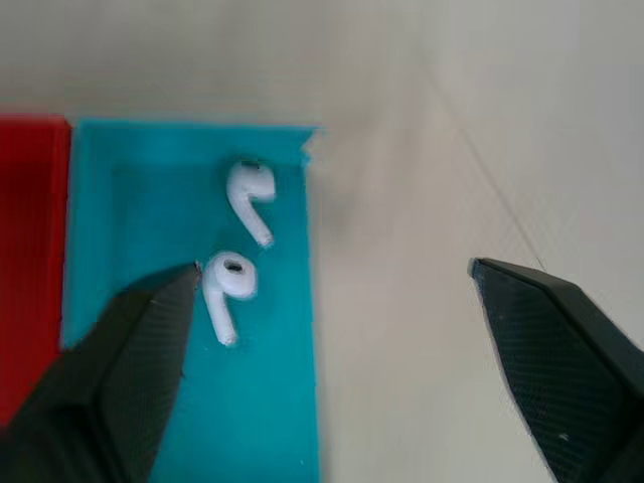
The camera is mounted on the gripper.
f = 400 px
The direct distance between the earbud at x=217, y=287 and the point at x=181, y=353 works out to 0.064 m.
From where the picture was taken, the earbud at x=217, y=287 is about 0.153 m away.
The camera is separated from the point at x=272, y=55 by 0.198 m.
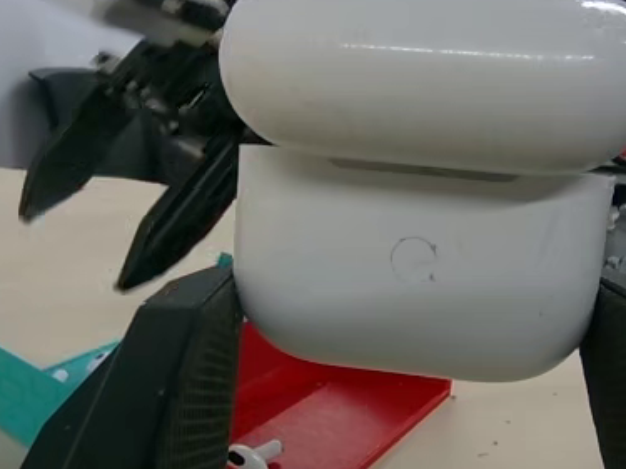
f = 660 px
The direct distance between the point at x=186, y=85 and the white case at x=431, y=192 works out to 0.167 m.
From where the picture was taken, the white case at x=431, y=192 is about 0.085 m away.
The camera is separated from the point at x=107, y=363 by 0.073 m.
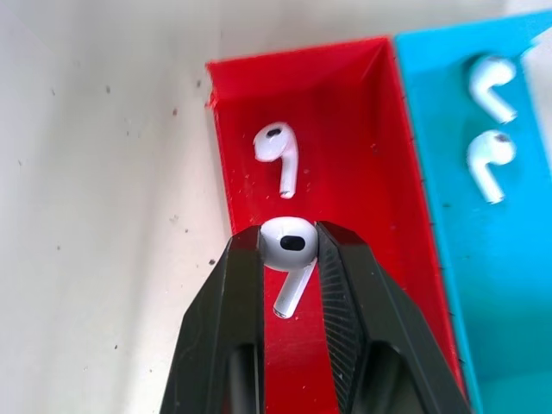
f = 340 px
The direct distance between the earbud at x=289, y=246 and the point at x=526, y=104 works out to 0.163 m.
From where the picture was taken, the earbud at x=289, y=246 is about 0.100 m away.
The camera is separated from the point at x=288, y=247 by 0.099 m.
